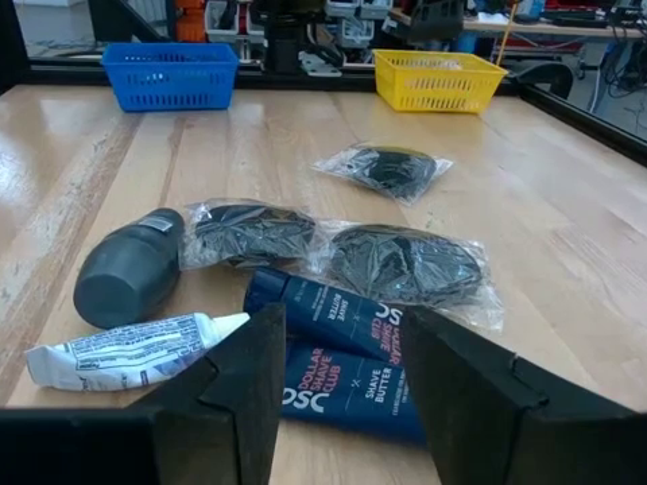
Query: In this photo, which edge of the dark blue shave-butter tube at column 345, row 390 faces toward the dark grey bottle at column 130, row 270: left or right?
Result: Left
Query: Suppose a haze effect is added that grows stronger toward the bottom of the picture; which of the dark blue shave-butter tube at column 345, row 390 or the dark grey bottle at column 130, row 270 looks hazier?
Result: The dark blue shave-butter tube
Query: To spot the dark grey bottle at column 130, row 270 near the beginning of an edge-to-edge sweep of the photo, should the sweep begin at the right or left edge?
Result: Left
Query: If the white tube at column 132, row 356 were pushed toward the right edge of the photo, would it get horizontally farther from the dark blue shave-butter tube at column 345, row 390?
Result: No
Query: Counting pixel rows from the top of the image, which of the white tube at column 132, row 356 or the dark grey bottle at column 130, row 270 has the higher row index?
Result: The white tube
